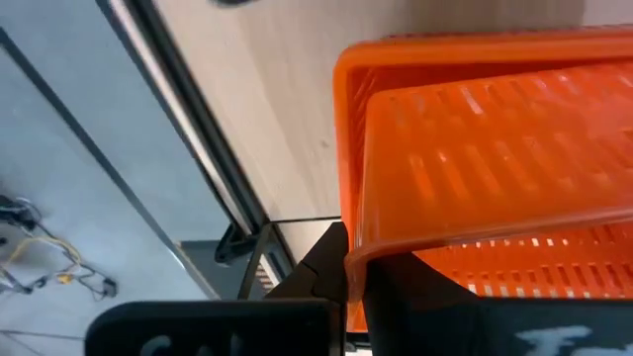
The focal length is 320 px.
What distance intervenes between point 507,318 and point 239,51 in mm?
184

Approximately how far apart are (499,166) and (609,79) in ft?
0.197

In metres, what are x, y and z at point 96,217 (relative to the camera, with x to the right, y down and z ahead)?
(-1.449, 0.232, 2.059)

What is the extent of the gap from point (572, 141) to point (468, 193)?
0.037 meters

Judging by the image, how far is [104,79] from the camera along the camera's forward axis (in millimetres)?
1341

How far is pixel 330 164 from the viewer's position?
0.708 feet

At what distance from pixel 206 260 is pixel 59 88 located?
1247mm

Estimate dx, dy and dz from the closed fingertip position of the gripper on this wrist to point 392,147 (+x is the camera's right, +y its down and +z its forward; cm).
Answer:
(1.2, -2.9, -1.2)

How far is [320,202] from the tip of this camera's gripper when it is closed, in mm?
131

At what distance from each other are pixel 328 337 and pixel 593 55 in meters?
0.132

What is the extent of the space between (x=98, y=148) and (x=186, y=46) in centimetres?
179.0

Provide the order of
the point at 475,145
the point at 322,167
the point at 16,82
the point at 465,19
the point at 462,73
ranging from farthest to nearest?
1. the point at 16,82
2. the point at 322,167
3. the point at 465,19
4. the point at 462,73
5. the point at 475,145

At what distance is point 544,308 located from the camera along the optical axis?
0.035 m

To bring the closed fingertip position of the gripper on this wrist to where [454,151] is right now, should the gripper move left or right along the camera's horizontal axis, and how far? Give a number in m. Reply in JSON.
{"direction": "right", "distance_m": 0.029}

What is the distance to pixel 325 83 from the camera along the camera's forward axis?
0.597ft

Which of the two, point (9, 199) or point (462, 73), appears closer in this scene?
point (462, 73)

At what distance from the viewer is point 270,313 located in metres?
0.035

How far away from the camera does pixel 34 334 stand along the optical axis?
379.0 centimetres

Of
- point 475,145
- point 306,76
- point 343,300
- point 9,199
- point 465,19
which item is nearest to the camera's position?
point 343,300

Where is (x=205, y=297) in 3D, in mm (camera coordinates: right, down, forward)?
(-887, 898, 2471)

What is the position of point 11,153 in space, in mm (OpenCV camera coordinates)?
(-1756, -157, 1806)

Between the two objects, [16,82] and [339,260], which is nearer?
[339,260]

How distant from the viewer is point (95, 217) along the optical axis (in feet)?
6.756

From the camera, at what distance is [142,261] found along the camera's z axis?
7.608 ft

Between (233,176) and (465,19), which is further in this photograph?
(233,176)

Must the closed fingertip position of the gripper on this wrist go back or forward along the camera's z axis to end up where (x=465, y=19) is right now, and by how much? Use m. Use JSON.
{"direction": "forward", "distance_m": 0.041}

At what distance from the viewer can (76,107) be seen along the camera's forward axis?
4.840ft
